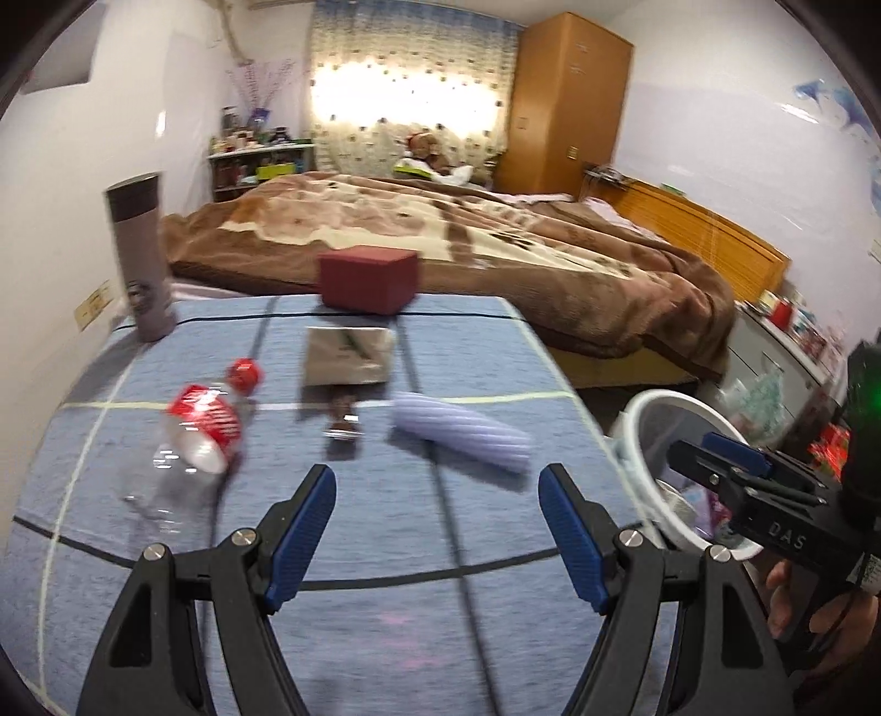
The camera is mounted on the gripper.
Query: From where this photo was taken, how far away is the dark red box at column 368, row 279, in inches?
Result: Looks like 14.2 inches.
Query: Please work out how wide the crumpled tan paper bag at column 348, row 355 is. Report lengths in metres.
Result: Probably around 0.049 metres.
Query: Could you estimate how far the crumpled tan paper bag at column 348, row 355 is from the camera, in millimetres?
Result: Roughly 277 millimetres from the viewpoint.
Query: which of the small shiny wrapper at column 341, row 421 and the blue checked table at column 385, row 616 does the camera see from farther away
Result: The small shiny wrapper, I'd say.
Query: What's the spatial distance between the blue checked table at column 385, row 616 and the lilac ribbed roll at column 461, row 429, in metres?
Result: approx 0.141 metres
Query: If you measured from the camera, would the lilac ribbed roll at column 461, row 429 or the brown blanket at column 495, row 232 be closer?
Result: The lilac ribbed roll is the nearer one.
